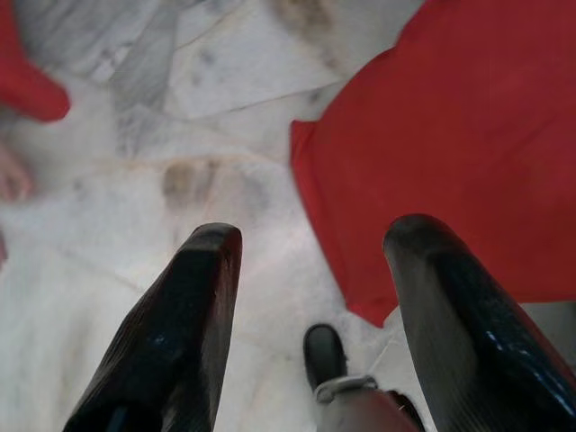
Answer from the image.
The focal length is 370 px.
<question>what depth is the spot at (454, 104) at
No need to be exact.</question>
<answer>approx. 39 cm</answer>
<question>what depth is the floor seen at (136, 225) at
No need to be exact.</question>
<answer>approx. 68 cm</answer>
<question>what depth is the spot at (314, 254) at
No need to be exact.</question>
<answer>approx. 67 cm</answer>
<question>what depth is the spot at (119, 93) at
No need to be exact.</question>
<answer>approx. 73 cm</answer>
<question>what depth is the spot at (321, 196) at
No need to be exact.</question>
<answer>approx. 63 cm</answer>
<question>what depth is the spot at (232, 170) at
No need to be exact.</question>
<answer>approx. 70 cm</answer>
